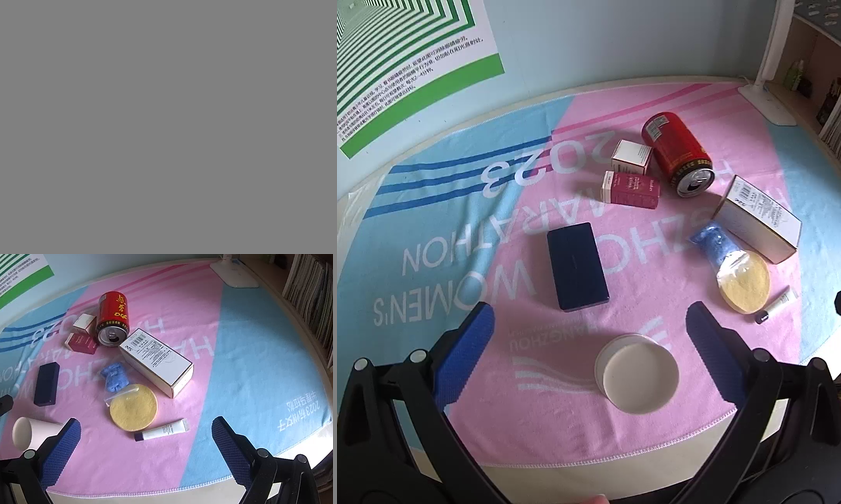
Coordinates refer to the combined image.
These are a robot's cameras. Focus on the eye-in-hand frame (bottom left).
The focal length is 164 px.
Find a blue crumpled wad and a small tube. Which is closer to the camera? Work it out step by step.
Blue crumpled wad: pixel (115, 377), depth ~ 26.0 cm
Small tube: pixel (162, 430), depth ~ 22.4 cm
Comparison: 22.4 < 26.0
Closer: small tube
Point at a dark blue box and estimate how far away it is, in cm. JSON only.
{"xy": [47, 383], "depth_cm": 28.8}
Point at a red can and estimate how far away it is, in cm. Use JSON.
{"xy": [113, 315], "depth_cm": 27.3}
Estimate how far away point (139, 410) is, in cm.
24.5
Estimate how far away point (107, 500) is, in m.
0.193
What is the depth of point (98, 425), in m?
0.253
